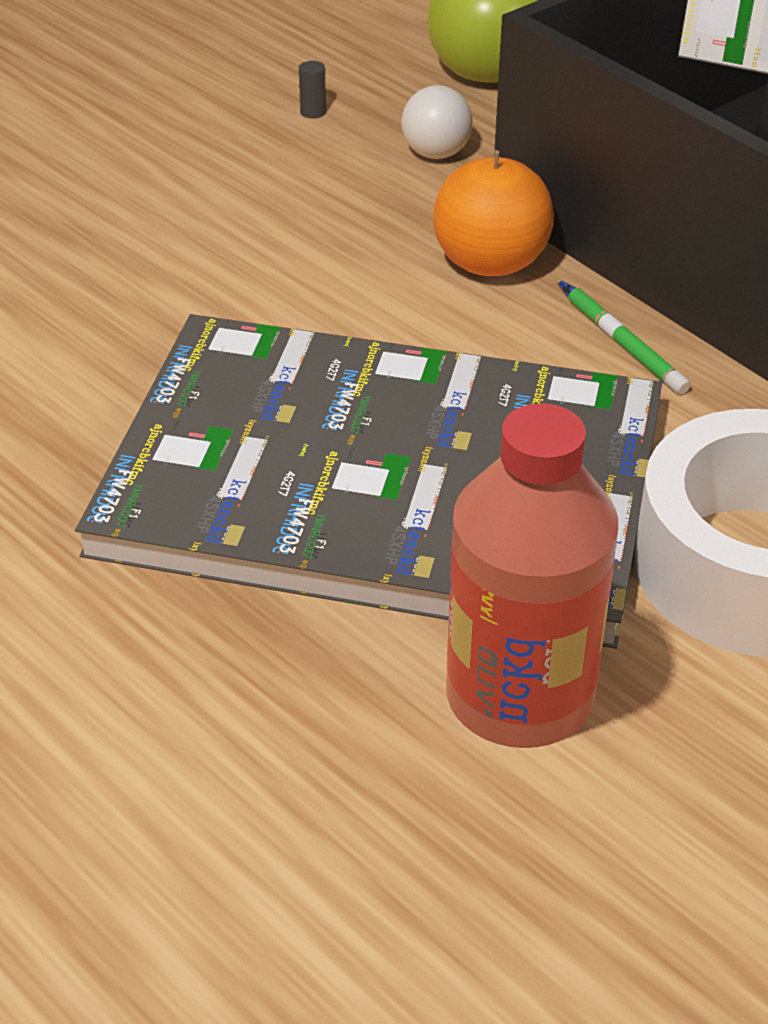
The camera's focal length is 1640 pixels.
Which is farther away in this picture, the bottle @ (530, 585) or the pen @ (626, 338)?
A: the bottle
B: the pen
B: the pen
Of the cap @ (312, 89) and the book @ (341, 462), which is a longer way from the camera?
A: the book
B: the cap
B: the cap
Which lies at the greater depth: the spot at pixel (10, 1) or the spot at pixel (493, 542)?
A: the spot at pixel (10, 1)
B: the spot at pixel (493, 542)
A: the spot at pixel (10, 1)
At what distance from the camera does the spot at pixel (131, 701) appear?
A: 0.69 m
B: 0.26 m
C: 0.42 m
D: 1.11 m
A: 0.69 m
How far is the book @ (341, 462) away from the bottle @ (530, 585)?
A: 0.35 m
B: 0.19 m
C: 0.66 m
B: 0.19 m
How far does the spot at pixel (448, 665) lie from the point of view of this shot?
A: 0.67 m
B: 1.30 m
A: 0.67 m
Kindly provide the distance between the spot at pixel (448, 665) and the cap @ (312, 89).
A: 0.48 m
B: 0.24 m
A: 0.48 m
